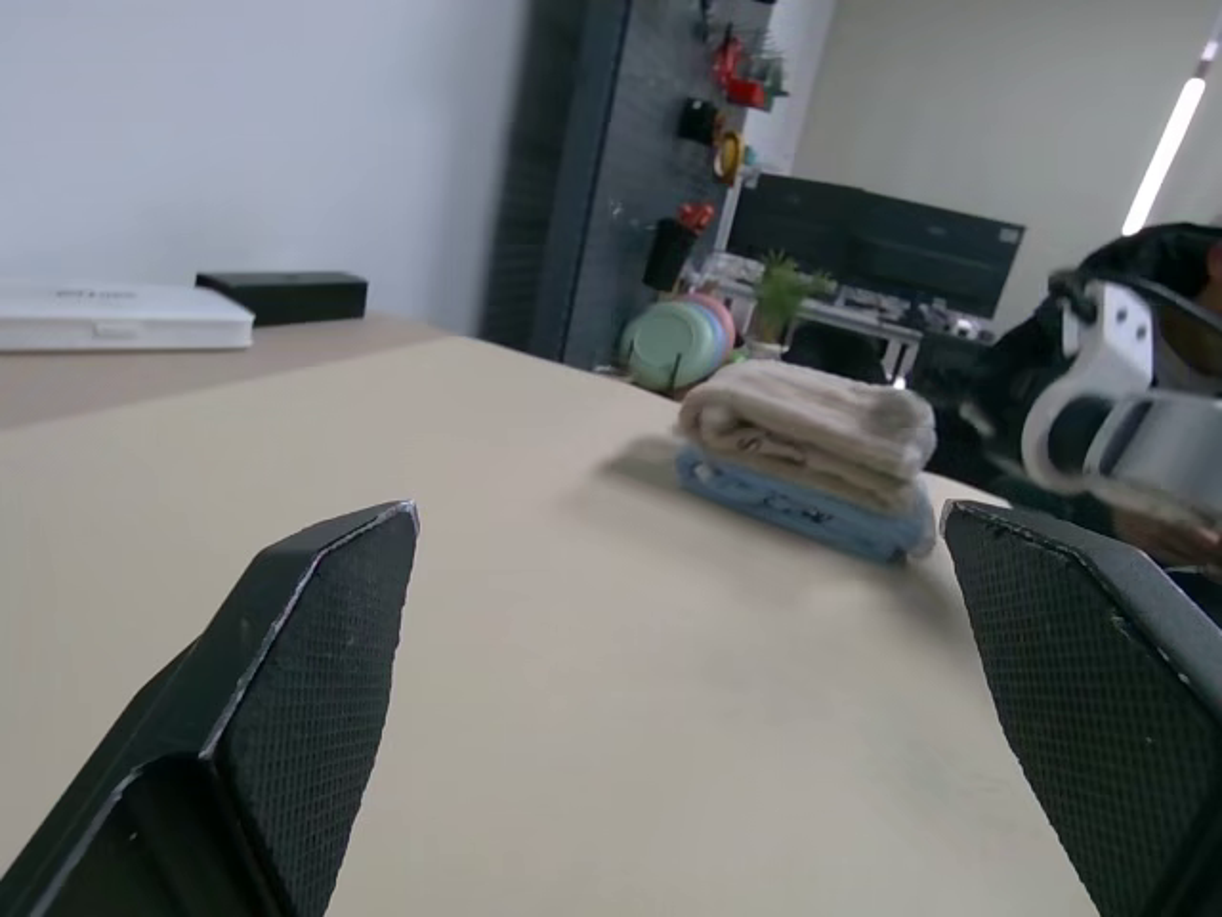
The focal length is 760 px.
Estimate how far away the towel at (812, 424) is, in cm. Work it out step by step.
Actual span ≈ 14.8 cm
Opposite edges: (697, 386), (926, 462)
Span in pixels = √((926 − 697)² + (462 − 386)²) = 241 px
Depth = focal length × actual span ÷ span in pixels = 760 × 14.8 ÷ 241 = 46.7 cm
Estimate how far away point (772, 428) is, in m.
0.478
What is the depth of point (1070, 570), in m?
0.074
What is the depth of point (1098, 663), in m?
0.069
